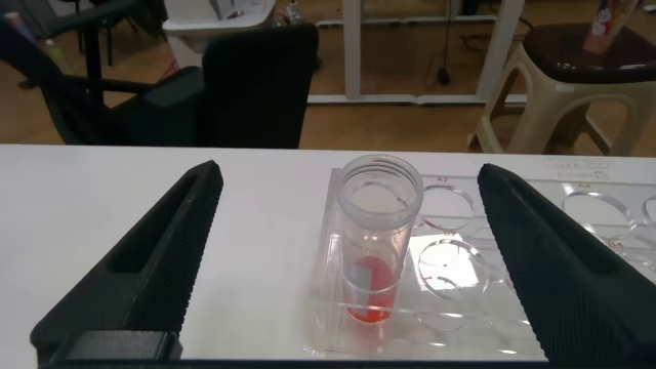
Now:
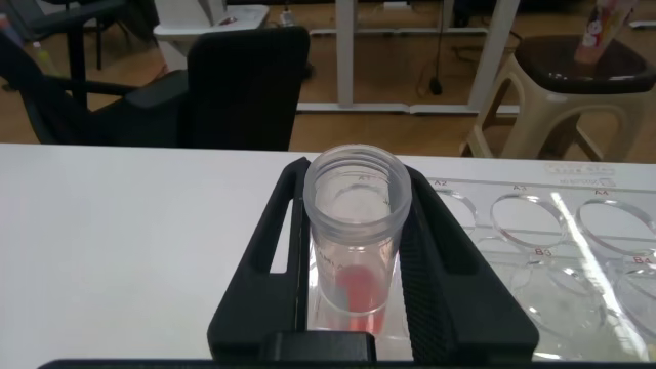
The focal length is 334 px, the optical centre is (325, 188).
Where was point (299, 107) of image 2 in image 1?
[309, 100]
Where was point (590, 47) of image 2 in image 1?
[600, 36]
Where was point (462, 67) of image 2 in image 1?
[471, 56]
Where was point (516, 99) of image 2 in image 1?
[524, 89]
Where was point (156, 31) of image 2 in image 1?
[165, 26]
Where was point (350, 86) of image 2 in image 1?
[357, 78]
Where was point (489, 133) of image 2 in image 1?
[497, 123]
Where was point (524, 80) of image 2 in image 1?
[532, 70]
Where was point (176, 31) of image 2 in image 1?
[185, 26]
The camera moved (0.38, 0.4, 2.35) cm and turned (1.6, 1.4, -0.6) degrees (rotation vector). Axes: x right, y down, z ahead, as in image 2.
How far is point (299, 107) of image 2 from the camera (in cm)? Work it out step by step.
In image 1: (309, 100)
Lens distortion: small
Corrected for the turn = (309, 100) rotated by (-1.6, -1.4, 0.6) degrees = (302, 110)
Disparity in x = 302 - 299 = 3 px, too small to triangulate
Depth by eye ≈ 160.9 cm
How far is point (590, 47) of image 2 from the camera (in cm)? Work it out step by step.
In image 1: (600, 36)
Lens distortion: small
Corrected for the turn = (600, 36) rotated by (-1.6, -1.4, 0.6) degrees = (585, 53)
Disparity in y = 53 - 47 = 6 px, too small to triangulate
Depth by eye ≈ 83.6 cm
